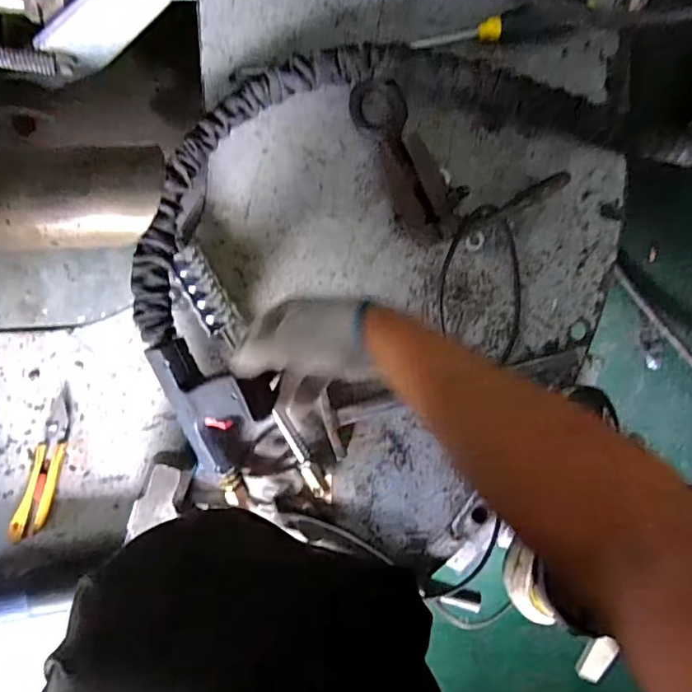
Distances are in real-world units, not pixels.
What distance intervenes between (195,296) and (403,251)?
24.5cm

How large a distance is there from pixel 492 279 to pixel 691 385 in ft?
2.65

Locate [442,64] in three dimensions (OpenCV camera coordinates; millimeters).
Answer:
(105, -306, 553)

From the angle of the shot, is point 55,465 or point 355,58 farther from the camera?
point 55,465

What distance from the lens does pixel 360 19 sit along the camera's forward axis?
0.58 metres

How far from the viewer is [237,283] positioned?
0.61 metres

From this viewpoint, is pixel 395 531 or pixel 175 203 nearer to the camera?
pixel 175 203

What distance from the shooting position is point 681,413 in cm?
114.1

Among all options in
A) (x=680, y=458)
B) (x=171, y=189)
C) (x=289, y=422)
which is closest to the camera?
(x=171, y=189)

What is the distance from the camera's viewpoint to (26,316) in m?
1.15

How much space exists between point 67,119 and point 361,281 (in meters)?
0.76

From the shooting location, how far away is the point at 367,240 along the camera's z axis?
609mm

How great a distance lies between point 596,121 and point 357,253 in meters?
0.30

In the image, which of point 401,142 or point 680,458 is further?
point 680,458

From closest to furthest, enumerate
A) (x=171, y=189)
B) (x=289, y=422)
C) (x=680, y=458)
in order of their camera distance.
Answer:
(x=171, y=189), (x=289, y=422), (x=680, y=458)

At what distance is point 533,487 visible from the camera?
1.035ft

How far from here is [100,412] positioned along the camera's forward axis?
0.63m

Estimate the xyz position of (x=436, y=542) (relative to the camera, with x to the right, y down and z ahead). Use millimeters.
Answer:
(114, 248, 648)

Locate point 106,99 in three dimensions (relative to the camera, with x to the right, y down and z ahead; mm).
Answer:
(-479, -494, 1033)

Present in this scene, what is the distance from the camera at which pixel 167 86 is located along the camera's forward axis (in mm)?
1099

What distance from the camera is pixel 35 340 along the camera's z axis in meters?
0.62

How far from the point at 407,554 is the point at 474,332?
11.42 inches

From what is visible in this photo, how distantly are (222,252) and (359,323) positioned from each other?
0.867 feet
